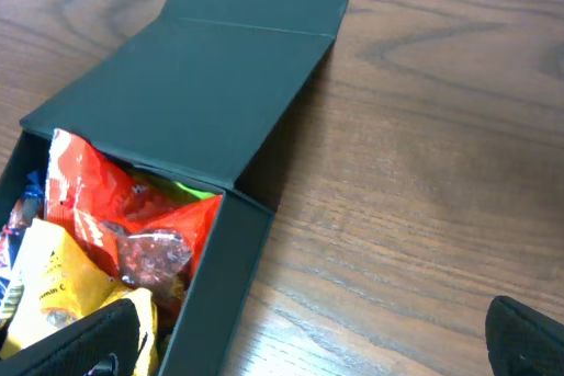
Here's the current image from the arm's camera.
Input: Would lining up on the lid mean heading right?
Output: no
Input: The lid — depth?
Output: 27.3 centimetres
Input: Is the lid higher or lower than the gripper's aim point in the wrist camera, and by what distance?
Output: up: 2.1 centimetres
